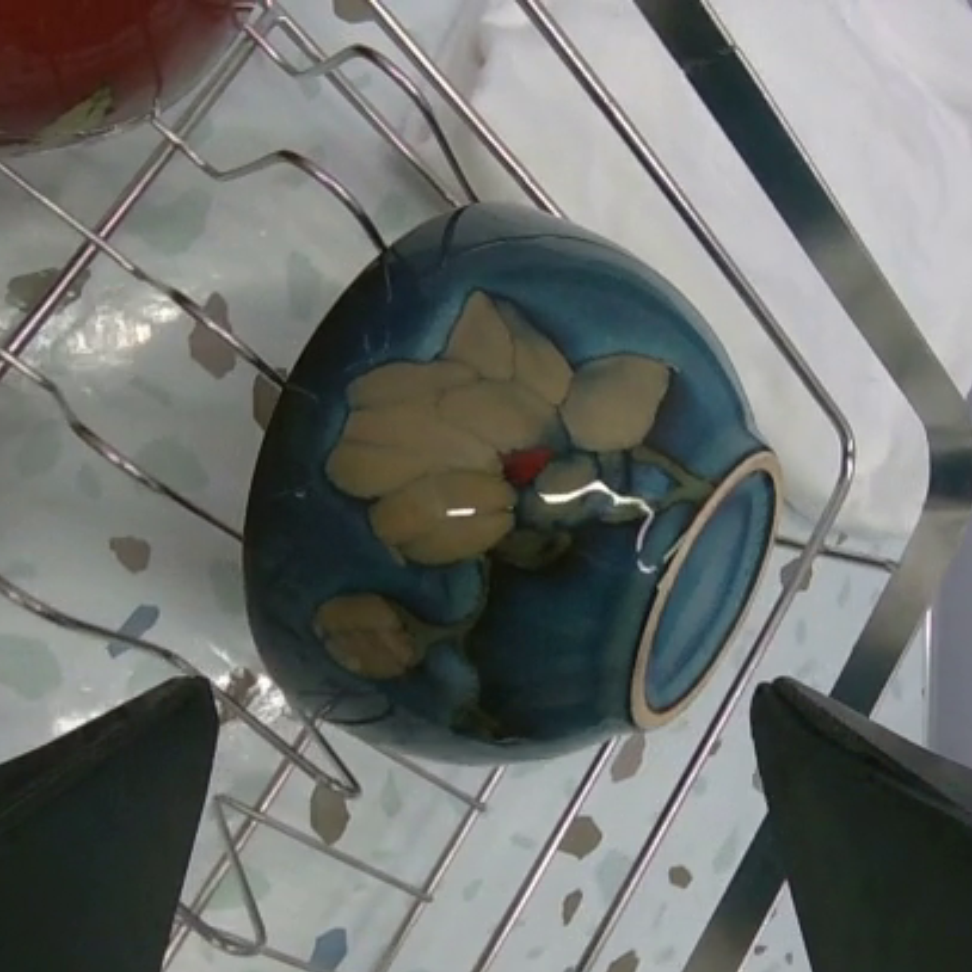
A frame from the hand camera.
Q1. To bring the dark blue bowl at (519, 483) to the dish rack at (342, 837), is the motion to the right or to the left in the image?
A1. Left.

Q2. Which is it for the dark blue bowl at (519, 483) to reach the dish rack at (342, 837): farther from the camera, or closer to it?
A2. Farther.

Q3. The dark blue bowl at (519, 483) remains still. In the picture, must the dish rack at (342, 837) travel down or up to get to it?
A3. Up.

